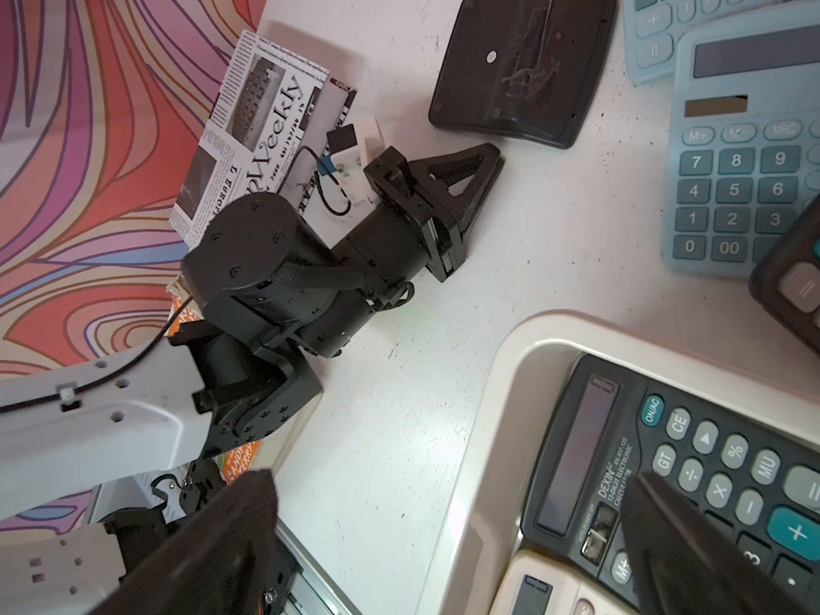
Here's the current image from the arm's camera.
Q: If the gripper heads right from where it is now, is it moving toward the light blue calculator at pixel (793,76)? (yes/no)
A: Yes.
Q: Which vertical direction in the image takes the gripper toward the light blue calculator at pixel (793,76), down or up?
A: Up.
